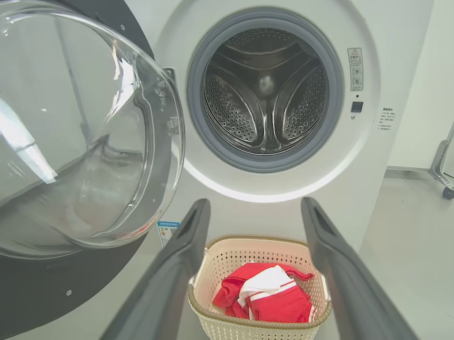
Can I get the width of the grey rubber seal, in inches?
=> approx. 12.9 in
Which is closer to where the photo was taken from, the grey rubber seal or the caster?
=> the grey rubber seal
Compute the depth of the basket in camera coordinates. I need it in inches.
=> approx. 24.1 in
